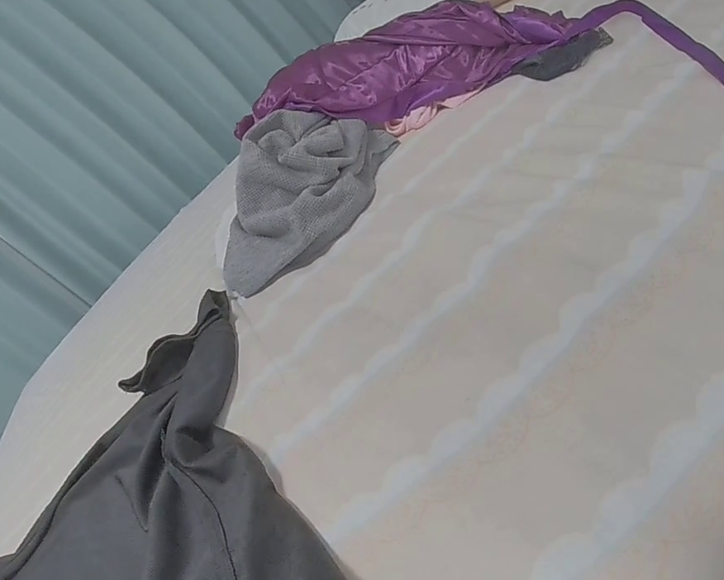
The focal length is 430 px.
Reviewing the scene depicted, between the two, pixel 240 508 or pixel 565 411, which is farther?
pixel 240 508

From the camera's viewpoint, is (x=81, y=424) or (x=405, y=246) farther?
(x=81, y=424)

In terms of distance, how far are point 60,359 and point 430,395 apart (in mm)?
1175

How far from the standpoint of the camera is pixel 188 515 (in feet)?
0.777

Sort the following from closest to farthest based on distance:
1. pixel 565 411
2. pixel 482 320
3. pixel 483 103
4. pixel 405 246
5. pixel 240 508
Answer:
pixel 565 411
pixel 240 508
pixel 482 320
pixel 405 246
pixel 483 103

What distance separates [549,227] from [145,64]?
1.569 m

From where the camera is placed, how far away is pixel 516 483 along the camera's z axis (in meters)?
0.162

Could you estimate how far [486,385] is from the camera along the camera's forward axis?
0.207m

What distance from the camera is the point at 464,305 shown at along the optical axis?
0.257m

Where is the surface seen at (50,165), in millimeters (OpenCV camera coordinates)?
(-1074, -530, 1323)

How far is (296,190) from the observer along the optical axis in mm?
424

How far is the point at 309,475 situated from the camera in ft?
0.724

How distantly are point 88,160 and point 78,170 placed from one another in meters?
0.052

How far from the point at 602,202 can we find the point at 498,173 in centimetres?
10.0

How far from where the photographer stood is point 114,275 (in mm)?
1546

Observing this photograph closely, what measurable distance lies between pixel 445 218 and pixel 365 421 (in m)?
0.172

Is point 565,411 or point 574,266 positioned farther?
point 574,266

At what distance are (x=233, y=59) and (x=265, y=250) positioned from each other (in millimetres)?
1359

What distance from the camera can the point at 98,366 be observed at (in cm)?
65.1

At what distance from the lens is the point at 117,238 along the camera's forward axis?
1510mm

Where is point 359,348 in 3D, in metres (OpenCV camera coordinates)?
(-0.001, 0.037, 0.280)

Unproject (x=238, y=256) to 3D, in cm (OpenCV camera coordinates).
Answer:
(-12.8, -3.8, 45.2)

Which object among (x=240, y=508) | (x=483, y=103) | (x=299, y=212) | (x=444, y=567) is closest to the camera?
(x=444, y=567)
